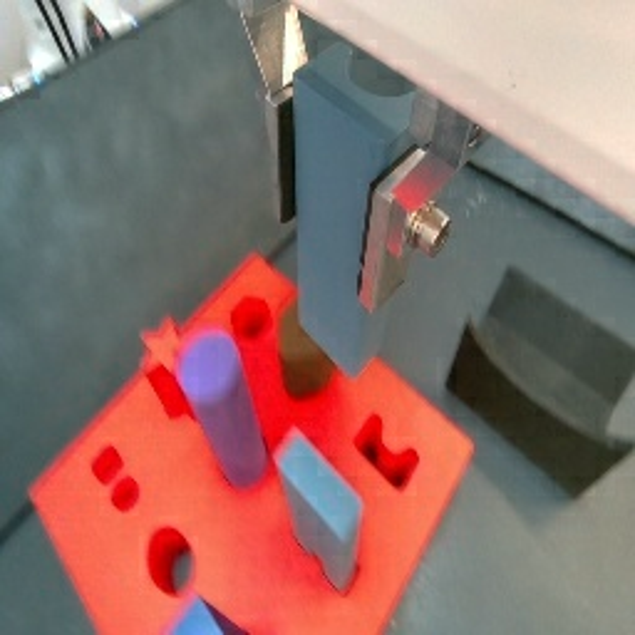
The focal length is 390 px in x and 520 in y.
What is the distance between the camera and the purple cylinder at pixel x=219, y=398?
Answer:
7.7 in
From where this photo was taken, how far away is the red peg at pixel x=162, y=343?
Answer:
10.7 in
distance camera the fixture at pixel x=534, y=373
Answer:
13.7 in
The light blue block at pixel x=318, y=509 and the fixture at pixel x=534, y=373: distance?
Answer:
10.7 in
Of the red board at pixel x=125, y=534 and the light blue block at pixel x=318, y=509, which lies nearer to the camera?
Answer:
The light blue block
